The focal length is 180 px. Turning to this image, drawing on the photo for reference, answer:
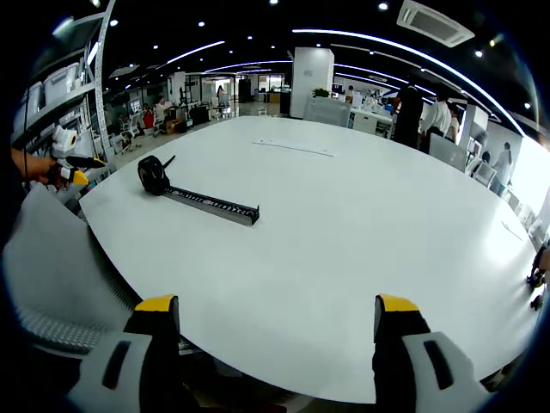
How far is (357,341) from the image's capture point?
0.477 feet

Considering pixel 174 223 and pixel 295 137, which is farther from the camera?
pixel 295 137

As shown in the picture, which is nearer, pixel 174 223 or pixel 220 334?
pixel 220 334

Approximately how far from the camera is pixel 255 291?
0.655 ft

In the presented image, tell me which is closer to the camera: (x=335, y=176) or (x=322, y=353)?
(x=322, y=353)

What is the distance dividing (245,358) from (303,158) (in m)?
0.50

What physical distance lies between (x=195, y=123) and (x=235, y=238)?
4.85 meters

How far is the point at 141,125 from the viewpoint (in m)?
3.36

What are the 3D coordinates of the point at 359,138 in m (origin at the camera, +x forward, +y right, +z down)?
(0.812, 0.422, -0.382)

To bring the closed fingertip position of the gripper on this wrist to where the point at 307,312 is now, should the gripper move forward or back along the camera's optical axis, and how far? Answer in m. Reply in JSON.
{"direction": "forward", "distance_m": 0.053}

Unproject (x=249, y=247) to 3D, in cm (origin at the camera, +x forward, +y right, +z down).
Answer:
(25.3, -3.9, 4.9)

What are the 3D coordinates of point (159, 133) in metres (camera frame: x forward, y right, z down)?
(3.736, -3.103, -2.071)

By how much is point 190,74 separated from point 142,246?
21.592ft

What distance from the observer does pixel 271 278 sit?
0.21 meters

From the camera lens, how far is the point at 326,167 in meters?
0.48

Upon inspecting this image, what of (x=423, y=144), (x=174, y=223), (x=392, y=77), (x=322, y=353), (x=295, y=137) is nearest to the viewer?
(x=322, y=353)

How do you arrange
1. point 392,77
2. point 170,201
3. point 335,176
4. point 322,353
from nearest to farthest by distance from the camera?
point 322,353 → point 170,201 → point 335,176 → point 392,77

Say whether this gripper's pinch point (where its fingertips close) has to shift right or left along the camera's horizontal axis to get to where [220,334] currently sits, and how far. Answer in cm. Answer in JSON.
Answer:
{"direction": "left", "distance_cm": 6.4}

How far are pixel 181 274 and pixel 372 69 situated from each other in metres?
6.74

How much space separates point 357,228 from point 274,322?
0.20 m

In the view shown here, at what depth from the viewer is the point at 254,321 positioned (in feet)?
0.56

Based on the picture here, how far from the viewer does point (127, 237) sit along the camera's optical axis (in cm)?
25.0

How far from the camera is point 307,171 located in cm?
45.1

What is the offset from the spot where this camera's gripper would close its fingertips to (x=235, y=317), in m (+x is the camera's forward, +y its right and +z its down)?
(0.045, -0.049, 0.053)

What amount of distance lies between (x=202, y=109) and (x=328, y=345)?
16.807ft

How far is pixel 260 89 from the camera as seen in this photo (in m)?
4.85

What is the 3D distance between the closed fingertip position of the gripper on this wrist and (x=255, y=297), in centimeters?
8.2
